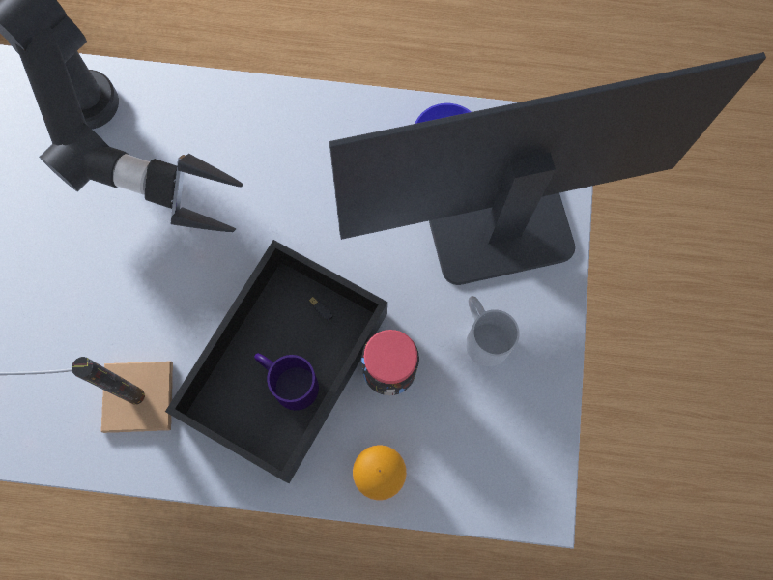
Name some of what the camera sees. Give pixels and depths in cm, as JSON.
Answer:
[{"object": "mug", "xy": [291, 381], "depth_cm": 129.9}, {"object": "monitor", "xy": [522, 165], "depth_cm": 110.4}]

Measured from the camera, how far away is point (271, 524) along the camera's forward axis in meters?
2.10

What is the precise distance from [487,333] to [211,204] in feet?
1.62

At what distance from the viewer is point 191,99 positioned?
1431mm

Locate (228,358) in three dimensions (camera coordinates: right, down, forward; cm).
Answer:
(-24.5, 10.6, 131.1)

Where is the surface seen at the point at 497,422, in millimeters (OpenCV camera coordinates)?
(169, 203, 1294)

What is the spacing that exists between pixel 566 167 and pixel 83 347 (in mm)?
779

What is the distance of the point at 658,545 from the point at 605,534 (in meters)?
0.13

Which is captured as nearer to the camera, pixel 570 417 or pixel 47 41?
pixel 47 41

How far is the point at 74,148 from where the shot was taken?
1238 mm

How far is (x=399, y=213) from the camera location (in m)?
1.21

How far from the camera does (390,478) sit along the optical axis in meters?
1.20

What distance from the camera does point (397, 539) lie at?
6.888 ft

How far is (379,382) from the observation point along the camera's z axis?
3.979 ft

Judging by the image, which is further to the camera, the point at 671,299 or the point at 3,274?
the point at 671,299

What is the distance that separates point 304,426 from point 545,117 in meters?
0.59

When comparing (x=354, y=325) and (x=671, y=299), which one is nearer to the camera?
(x=354, y=325)

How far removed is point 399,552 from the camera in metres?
2.09
